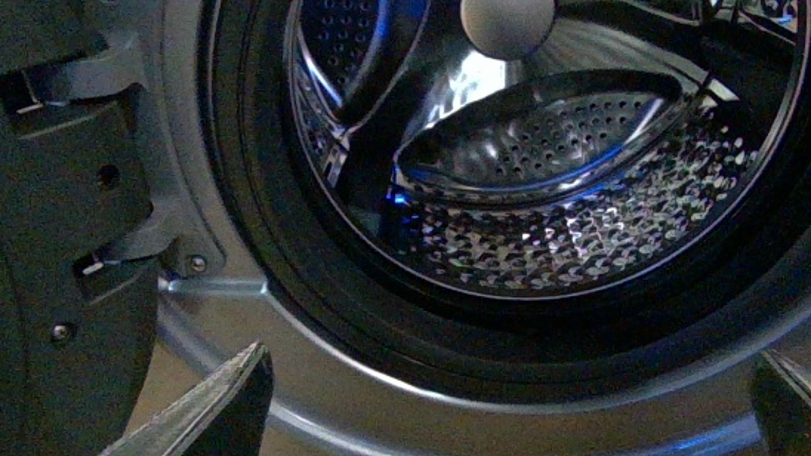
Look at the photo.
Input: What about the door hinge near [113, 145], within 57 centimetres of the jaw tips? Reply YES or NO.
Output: YES
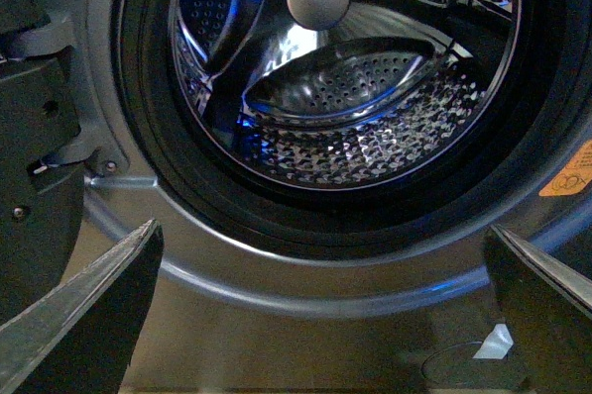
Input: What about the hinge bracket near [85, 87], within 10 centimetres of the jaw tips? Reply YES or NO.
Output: NO
